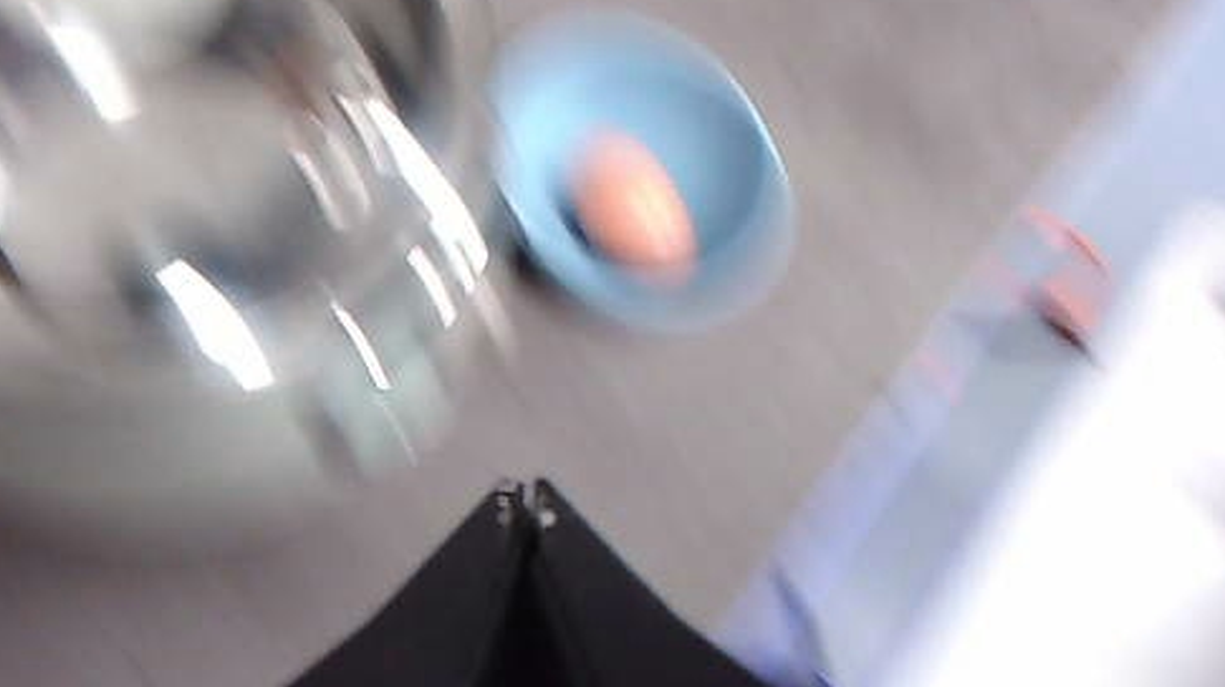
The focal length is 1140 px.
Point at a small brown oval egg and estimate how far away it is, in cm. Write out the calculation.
Position in the image: (632, 210)
Edges: (595, 140), (662, 273)
Size in pixels = √((662 - 595)² + (273 - 140)²) = 149 px
Real size ≈ 6.6 cm
Distance = focal length · real size / size in pixels = 1140 · 6.6 / 149 = 50.5 cm
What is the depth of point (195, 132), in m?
0.397
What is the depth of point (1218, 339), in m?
0.558
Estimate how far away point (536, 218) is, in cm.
48.2
